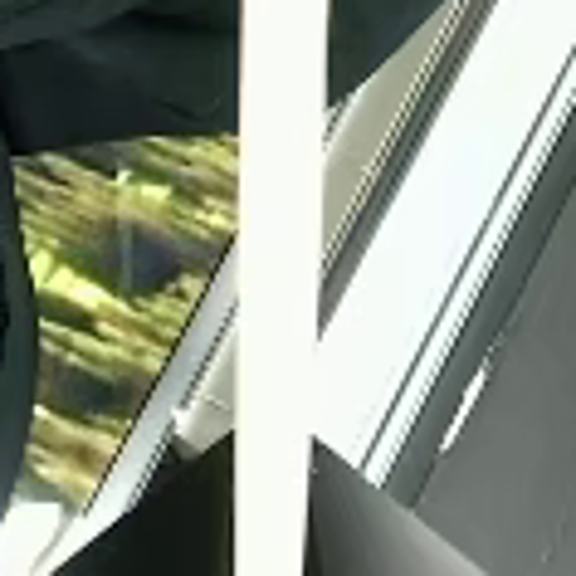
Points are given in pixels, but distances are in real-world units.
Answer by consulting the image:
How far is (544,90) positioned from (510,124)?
1.7cm

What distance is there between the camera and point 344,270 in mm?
388

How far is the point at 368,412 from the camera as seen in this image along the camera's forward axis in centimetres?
38.5

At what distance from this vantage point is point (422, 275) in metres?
0.392

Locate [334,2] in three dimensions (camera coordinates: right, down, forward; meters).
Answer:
(0.014, -0.086, 0.352)

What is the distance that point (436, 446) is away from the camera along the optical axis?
378mm

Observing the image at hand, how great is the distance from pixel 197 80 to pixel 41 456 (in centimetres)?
12.8

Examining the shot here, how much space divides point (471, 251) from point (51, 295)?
14.0 cm

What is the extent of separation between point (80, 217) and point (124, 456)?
78 millimetres

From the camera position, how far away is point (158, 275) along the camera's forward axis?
0.378m

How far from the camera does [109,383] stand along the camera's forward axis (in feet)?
1.230

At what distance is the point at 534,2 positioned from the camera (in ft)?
1.321

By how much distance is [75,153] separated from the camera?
1.214 ft

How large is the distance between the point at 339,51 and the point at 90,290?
0.356 feet

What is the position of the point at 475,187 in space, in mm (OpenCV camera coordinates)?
(63, -34, 398)

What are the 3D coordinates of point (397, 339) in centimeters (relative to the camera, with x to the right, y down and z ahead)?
(3.6, 1.7, 38.9)

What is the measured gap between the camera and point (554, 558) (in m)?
0.380

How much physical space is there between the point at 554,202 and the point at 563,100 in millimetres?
36
